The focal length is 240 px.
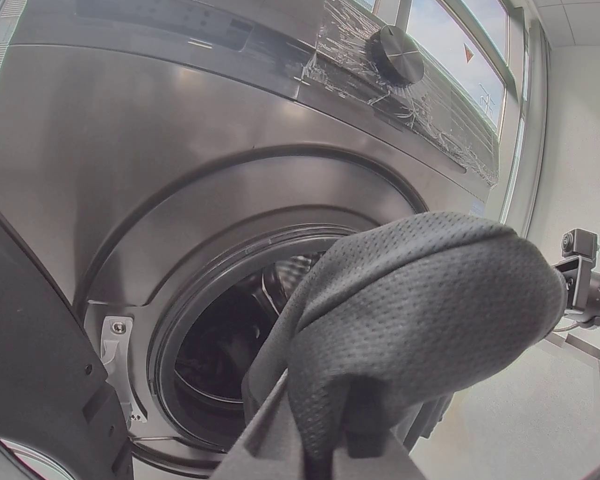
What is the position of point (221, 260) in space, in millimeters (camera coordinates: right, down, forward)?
(-60, 15, 180)

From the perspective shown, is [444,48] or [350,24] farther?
[444,48]

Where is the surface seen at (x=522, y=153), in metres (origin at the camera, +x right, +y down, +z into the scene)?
(1.869, -0.734, 1.507)

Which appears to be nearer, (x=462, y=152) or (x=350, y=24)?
(x=350, y=24)

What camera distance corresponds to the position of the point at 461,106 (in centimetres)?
25.0

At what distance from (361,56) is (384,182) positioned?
0.116m

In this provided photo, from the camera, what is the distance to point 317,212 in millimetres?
208

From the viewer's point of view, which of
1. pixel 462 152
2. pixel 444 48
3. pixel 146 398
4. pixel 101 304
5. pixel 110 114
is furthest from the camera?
pixel 444 48

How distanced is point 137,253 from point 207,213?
0.186 ft

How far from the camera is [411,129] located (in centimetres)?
21.0

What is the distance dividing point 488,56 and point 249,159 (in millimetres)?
2318

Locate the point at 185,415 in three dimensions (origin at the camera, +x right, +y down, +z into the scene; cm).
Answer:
(-12.3, 18.5, 20.9)

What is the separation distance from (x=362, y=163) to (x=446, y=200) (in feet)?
0.491

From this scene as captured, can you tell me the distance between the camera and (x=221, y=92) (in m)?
0.138

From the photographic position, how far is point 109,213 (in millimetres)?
132

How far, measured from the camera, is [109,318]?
0.493ft

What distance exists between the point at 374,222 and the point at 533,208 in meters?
2.232

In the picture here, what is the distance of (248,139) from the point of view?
0.515 feet

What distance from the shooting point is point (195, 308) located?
17.7cm

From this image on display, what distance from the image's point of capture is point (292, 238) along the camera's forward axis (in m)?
0.199

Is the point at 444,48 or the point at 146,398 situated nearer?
the point at 146,398

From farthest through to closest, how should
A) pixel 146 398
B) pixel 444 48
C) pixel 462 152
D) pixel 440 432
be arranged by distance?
pixel 444 48 → pixel 440 432 → pixel 462 152 → pixel 146 398

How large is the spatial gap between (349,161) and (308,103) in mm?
60
